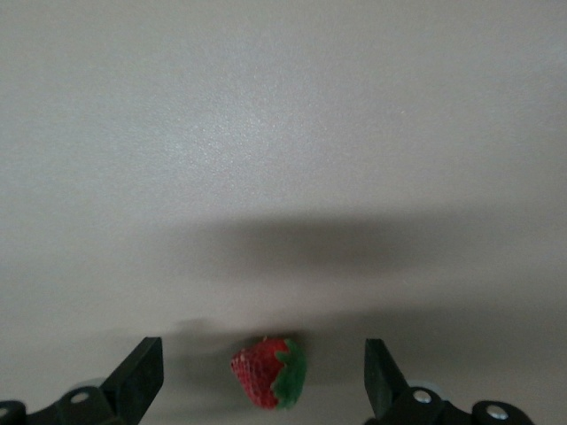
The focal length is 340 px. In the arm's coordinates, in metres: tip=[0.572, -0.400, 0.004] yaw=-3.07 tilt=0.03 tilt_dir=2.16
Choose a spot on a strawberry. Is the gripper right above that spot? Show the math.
Strawberry: pixel (269, 372)
Spot straight below the gripper: (264, 346)
Error right in the image ≈ 0.002 m
Error up in the image ≈ -0.008 m
Image right, in the arm's axes = (cos(yaw), sin(yaw)) = (cos(-3.07), sin(-3.07)) = (-0.997, -0.072)
Image up, in the arm's axes = (-sin(yaw), cos(yaw)) = (0.072, -0.997)
Move = error right · image right + error up · image up = 0.002 · (-0.997, -0.072) + (-0.008) · (0.072, -0.997) = (-0.003, 0.008) m
Target = tip + move = (0.572, -0.400) + (-0.003, 0.008) = (0.569, -0.392) m
Length of the move = √((-0.003)² + 0.008²) = 0.009 m
Lined up (within 0.02 m)? 0.009 < 0.02, so yes
